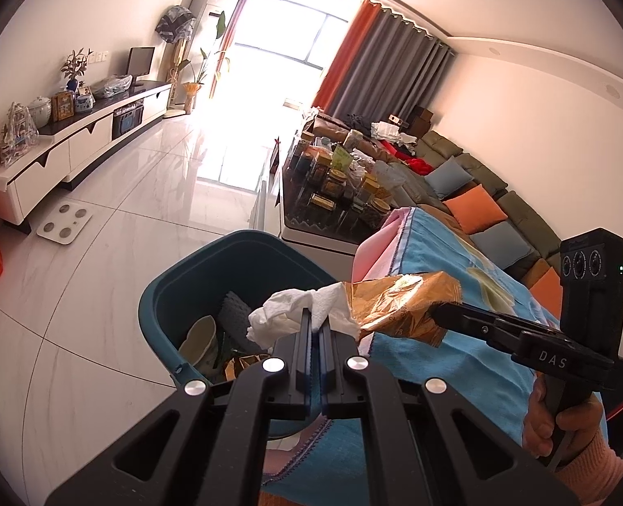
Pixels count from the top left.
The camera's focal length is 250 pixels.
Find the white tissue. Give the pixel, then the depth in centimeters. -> (286, 313), 12 cm
